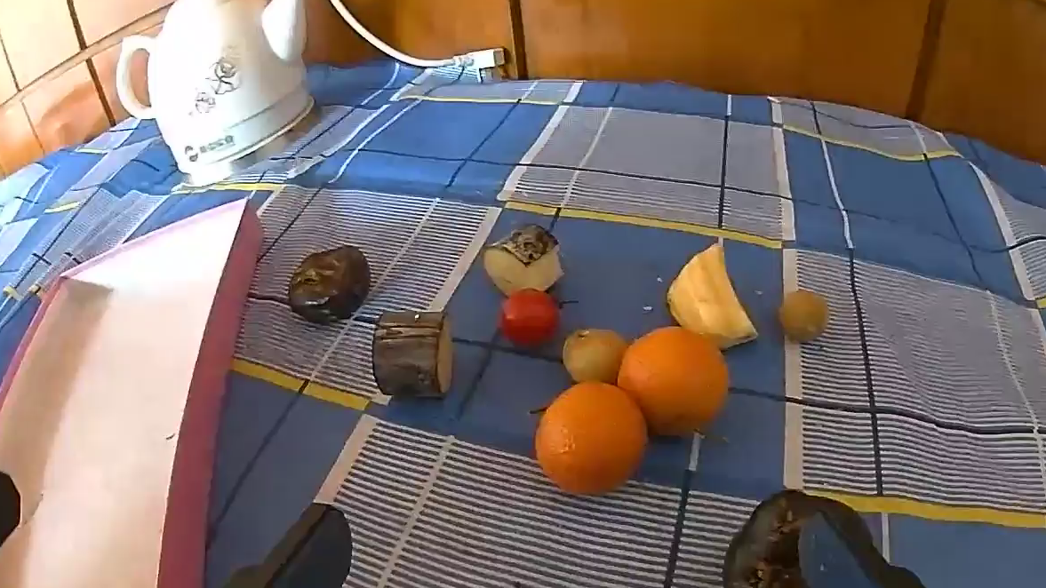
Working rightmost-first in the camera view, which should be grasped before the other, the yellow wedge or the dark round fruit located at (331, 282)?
The yellow wedge
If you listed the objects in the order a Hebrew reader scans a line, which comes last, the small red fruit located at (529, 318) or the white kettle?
The white kettle
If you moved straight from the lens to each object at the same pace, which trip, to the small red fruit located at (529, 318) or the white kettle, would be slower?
The white kettle
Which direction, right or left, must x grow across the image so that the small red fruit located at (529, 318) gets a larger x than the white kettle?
Right
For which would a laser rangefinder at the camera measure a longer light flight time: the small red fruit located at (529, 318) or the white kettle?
The white kettle
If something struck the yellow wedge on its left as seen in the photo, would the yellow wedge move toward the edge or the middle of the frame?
The edge
